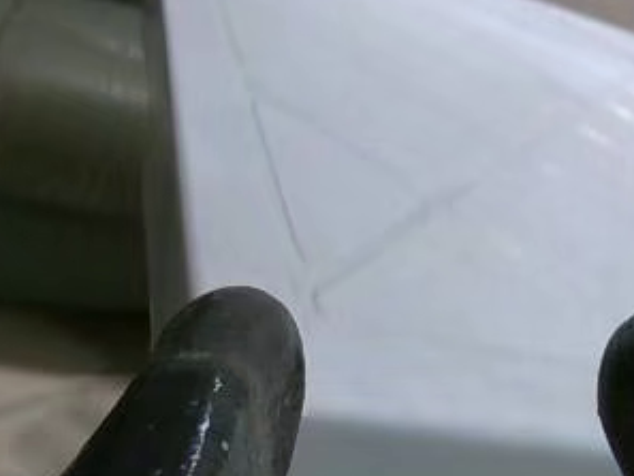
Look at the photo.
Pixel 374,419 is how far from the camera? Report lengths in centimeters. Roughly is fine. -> around 20 cm
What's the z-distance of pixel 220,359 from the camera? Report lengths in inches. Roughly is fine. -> around 3 in
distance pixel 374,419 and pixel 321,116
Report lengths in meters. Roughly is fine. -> around 0.21 m
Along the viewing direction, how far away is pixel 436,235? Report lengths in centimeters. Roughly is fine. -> around 31 cm
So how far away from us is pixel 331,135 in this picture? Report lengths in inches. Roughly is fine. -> around 15 in
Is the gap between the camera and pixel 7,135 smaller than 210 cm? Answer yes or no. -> yes
